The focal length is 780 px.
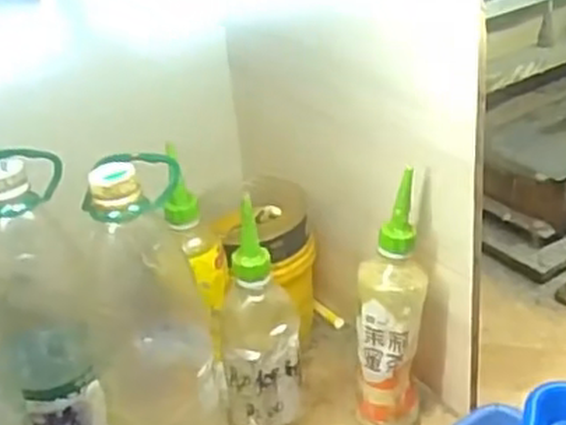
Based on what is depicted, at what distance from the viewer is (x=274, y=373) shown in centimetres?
68.1

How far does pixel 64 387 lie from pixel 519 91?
2.650ft

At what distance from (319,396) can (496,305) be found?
0.251 metres

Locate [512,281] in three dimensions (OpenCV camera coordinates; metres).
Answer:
(0.277, 0.084, 0.929)

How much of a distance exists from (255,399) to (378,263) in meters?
0.159

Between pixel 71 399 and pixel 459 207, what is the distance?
34.0 centimetres

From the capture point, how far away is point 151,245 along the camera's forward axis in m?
0.543

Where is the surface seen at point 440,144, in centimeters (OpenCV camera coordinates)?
(12.7, -5.4, 61.9)

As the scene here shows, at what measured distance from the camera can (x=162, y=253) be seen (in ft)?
1.813

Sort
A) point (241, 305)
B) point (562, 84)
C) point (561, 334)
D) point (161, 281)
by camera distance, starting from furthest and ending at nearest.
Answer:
point (562, 84) > point (561, 334) > point (241, 305) > point (161, 281)

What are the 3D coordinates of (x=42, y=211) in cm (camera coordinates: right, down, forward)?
(-17.5, -0.1, 58.5)

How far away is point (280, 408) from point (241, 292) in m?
0.120

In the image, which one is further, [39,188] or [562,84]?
[562,84]

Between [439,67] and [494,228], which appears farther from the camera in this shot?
[494,228]

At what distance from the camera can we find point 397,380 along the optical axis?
2.337 ft

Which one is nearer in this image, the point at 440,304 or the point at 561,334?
the point at 440,304

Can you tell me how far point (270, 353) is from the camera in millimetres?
663

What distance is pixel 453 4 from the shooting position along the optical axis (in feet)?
1.750

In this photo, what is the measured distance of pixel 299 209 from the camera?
0.840 metres

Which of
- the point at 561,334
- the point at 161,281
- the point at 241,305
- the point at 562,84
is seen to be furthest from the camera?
the point at 562,84

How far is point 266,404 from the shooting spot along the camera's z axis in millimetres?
688

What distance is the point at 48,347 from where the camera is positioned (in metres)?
0.688

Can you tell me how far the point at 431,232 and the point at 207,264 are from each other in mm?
210
